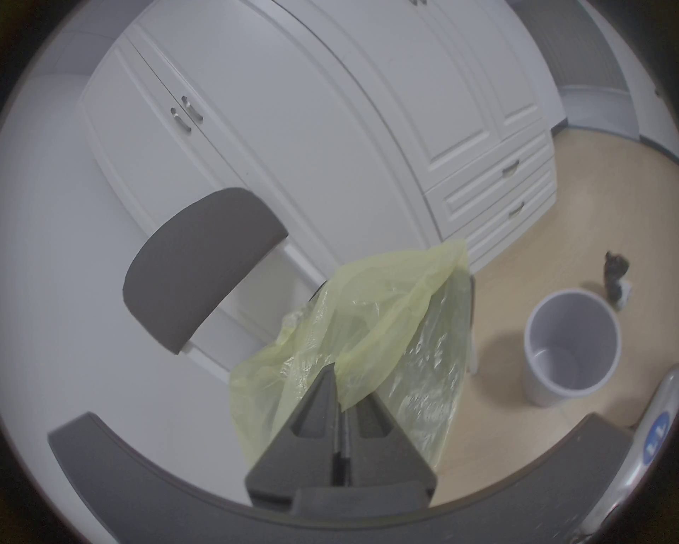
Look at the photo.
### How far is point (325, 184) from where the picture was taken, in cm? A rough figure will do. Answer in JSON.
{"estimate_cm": 47}

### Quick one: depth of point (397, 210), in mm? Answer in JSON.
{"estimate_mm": 522}

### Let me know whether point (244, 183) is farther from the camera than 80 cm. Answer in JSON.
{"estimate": false}

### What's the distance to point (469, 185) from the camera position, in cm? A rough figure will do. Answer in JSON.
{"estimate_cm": 49}

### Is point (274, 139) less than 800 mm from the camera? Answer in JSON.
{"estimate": true}

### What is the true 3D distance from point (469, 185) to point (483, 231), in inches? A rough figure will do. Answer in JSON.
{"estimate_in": 8}

